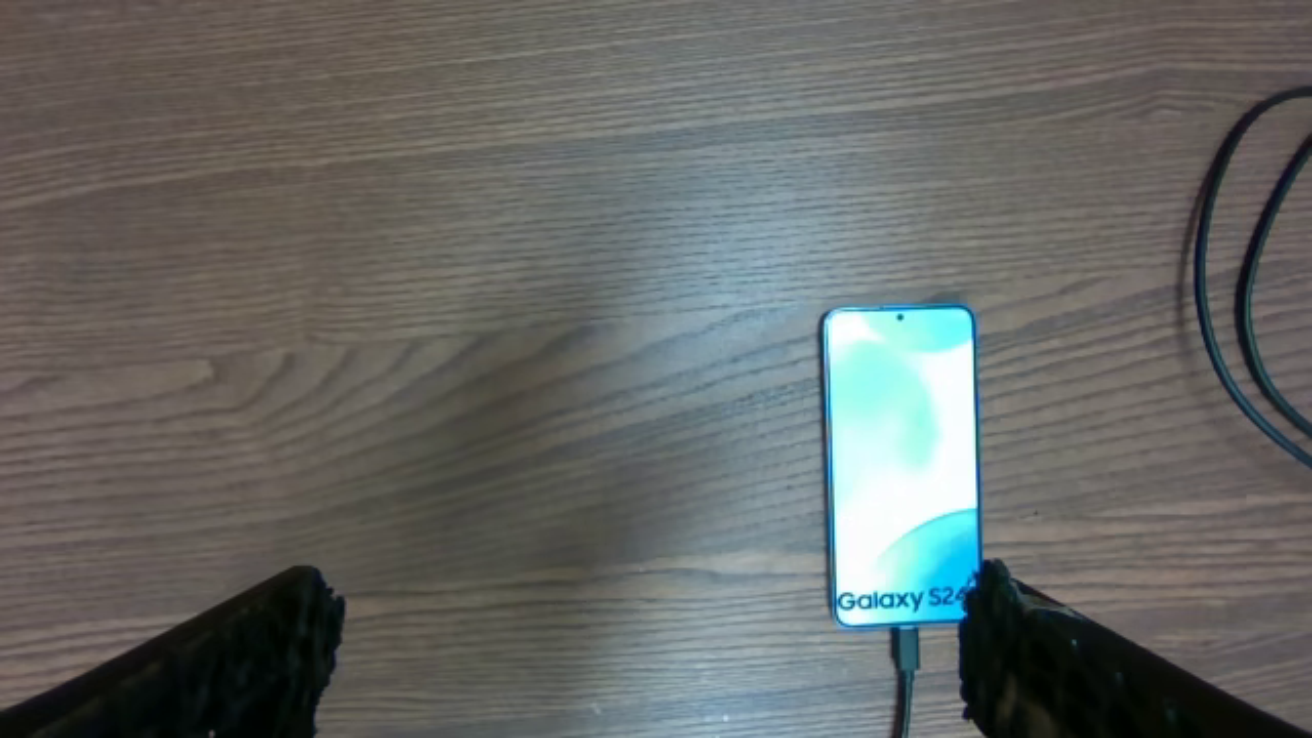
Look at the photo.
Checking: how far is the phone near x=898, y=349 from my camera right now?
About 32.5 cm.
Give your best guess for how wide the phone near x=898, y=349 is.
About 7.3 cm.
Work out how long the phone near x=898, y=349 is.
About 15.7 cm.
